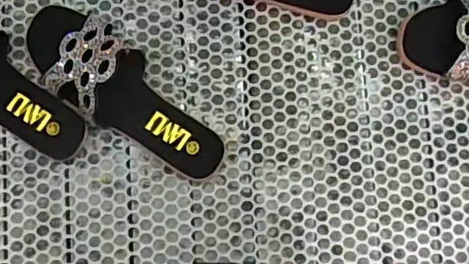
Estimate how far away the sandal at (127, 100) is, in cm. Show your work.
Opposite edges: (30, 22), (221, 160)
True size: about 24.3 cm
Apparent size = sqrt((221 - 30)^2 + (160 - 22)^2) = 236 px
Focal length: about 550 px
Distance from the camera = focal length * true size / apparent size = 550 * 24.3 / 236 = 56.6 cm
